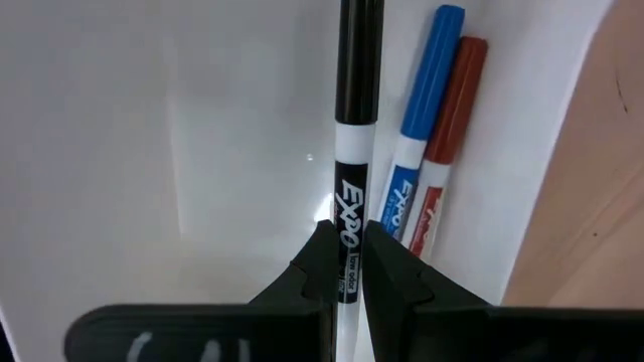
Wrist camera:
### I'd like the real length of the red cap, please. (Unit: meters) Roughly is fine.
around 0.05 m

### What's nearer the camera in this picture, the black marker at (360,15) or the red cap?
the black marker

